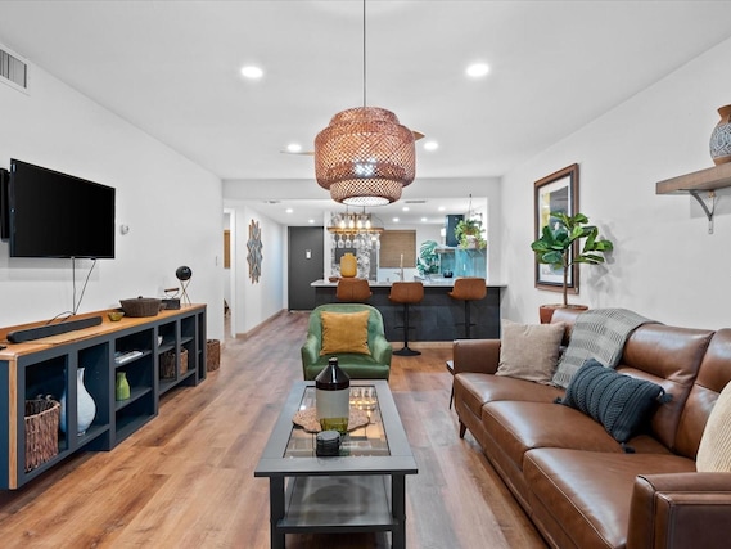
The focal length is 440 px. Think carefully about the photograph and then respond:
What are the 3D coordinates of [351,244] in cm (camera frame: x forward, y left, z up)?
(966, 31, 64)

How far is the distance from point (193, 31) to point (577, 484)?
2.81m

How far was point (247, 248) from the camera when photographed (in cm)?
748

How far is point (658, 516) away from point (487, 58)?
8.37 ft

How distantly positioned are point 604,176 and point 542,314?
130 centimetres

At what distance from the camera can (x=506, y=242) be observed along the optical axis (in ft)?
20.3

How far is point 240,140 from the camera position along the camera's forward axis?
453cm

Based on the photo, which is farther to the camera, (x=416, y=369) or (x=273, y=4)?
(x=416, y=369)

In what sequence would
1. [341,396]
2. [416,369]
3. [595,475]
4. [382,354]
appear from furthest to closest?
1. [416,369]
2. [382,354]
3. [341,396]
4. [595,475]

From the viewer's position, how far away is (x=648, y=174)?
318cm

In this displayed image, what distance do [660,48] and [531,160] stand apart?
8.82ft

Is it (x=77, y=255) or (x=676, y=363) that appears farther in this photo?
(x=77, y=255)

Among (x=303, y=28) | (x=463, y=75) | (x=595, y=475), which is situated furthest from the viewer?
(x=463, y=75)

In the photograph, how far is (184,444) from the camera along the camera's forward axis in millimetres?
2989

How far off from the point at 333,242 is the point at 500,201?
3921mm

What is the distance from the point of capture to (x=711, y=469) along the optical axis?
140 cm

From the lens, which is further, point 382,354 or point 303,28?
point 382,354

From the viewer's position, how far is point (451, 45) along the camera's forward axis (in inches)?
102

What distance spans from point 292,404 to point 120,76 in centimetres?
248

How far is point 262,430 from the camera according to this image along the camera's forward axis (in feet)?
10.6

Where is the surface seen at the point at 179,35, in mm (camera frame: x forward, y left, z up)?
(2476, 1038, 1332)

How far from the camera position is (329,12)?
7.36ft

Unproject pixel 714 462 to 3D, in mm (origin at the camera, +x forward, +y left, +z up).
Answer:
(1408, -1123, -603)
